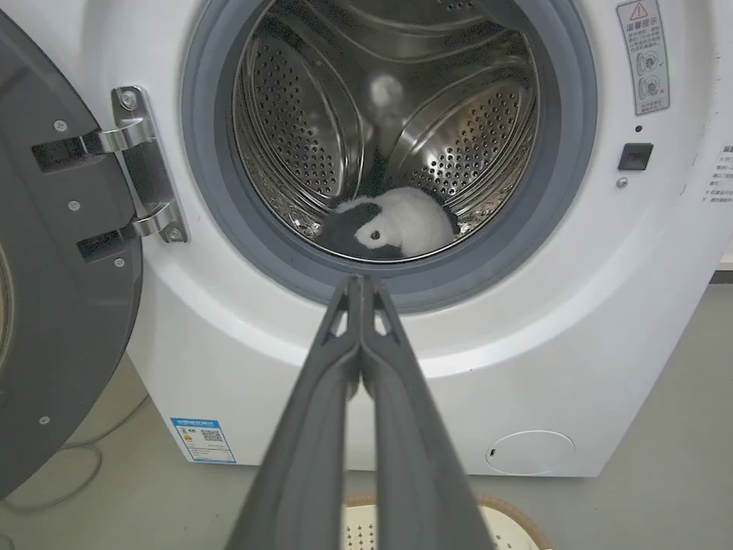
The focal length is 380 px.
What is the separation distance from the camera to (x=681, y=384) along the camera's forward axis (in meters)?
0.687

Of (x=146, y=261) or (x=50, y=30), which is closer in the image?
(x=50, y=30)

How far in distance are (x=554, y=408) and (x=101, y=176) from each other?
0.513 m

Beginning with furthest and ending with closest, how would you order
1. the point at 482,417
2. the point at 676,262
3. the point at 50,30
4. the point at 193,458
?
1. the point at 193,458
2. the point at 482,417
3. the point at 676,262
4. the point at 50,30

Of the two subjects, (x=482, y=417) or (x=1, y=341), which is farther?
(x=482, y=417)

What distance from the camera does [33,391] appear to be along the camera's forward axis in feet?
0.993

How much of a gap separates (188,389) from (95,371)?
0.156 m

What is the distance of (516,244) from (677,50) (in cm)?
18.4

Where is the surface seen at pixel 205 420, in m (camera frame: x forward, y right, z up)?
(0.510, -0.220, -0.198)

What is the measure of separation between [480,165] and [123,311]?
1.972 ft

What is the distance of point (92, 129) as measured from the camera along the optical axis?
27.3 cm

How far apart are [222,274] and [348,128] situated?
1.310ft

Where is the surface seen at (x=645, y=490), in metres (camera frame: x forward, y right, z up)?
(0.535, 0.407, -0.316)

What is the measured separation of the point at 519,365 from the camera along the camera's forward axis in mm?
408

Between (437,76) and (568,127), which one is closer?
(568,127)

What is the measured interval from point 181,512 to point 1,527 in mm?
277

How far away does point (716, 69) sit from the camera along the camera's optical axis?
243 mm

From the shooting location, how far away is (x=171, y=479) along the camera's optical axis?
589mm

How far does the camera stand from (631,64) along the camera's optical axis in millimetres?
263

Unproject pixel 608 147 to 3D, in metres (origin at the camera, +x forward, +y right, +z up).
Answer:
(0.297, 0.196, 0.104)

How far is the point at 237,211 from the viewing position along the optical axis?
353 millimetres

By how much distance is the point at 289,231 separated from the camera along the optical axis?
0.457 meters

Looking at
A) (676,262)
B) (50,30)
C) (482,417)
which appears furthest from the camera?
(482,417)
